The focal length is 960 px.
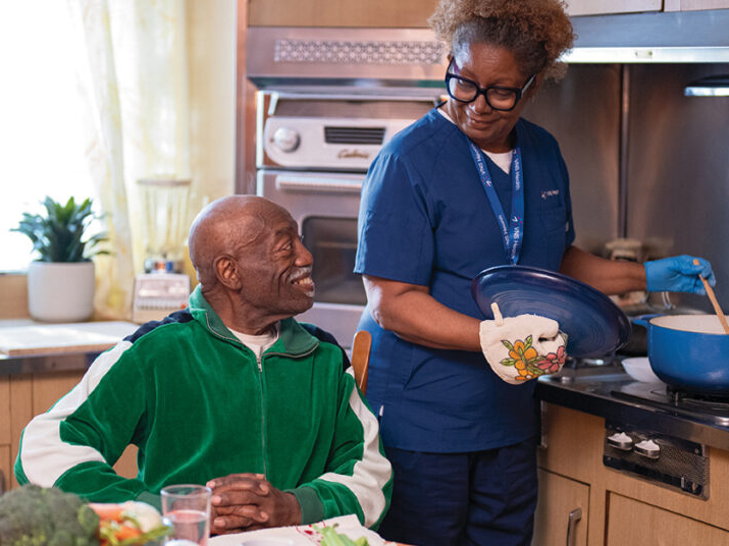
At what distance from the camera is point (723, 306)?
2564 millimetres

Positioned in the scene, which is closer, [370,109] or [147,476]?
[147,476]

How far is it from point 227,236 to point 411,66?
4.05 feet

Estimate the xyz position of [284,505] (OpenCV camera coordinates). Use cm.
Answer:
(-12, 35, 145)

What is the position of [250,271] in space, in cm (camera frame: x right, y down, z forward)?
(-19, 0, 159)

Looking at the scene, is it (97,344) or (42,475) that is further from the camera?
(97,344)

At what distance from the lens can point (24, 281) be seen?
3146mm

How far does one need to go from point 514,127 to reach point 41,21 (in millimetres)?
1811

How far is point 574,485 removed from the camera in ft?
7.16

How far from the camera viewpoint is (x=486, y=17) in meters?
1.88

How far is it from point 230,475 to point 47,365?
1.16 m

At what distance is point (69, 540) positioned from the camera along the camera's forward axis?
949 mm

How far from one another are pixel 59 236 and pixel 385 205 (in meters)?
1.46

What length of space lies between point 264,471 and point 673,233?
1.58m

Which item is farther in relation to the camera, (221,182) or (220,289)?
(221,182)

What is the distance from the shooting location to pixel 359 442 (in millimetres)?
1660

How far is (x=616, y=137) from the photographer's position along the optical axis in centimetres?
283

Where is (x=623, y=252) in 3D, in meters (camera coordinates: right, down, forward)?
(0.74, -0.06, 2.74)

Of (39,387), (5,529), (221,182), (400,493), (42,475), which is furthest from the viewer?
(221,182)

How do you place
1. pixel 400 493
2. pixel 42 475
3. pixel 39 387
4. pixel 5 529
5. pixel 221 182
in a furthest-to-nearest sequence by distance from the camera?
pixel 221 182 → pixel 39 387 → pixel 400 493 → pixel 42 475 → pixel 5 529

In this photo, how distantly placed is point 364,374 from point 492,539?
0.50 m

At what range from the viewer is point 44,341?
8.41ft

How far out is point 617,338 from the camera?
1825 millimetres
